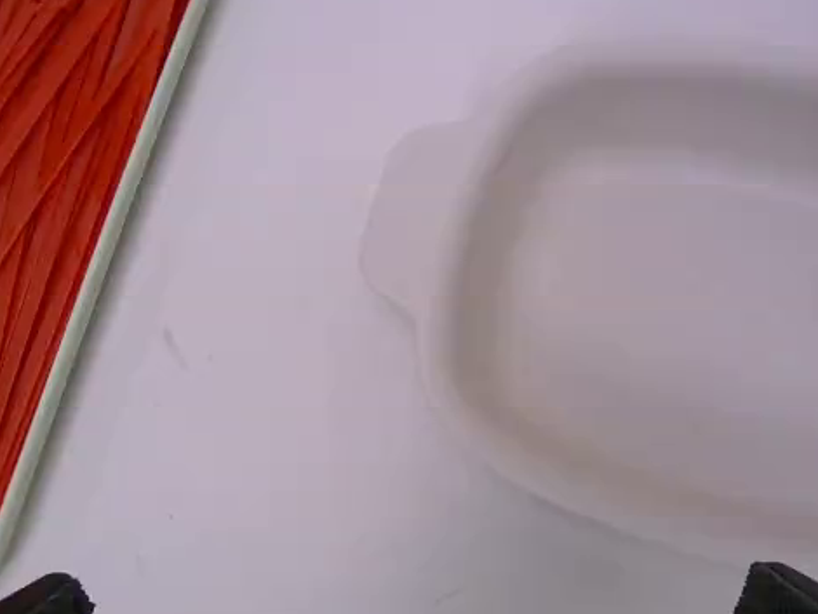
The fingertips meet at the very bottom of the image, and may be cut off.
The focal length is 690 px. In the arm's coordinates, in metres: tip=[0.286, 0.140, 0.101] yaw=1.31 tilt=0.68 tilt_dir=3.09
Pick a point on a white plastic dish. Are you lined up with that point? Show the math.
White plastic dish: pixel (686, 319)
Spot straight below the gripper: (485, 547)
Offset right in the image ~ 0.070 m
Offset up in the image ~ 0.075 m
Image right, in the arm's axes = (cos(yaw), sin(yaw)) = (cos(1.31), sin(1.31)) = (0.258, 0.966)
Image up, in the arm's axes = (-sin(yaw), cos(yaw)) = (-0.966, 0.258)
Move = offset right * image right + offset up * image up = 0.070 * (0.258, 0.966) + 0.075 * (-0.966, 0.258) = (-0.054, 0.087) m
New position = tip + move = (0.286, 0.140) + (-0.054, 0.087) = (0.232, 0.227) m
Length of the move = sqrt((-0.054)**2 + 0.087**2) = 0.102 m
Lined up (within 0.02 m)? 0.102 >= 0.02, so no
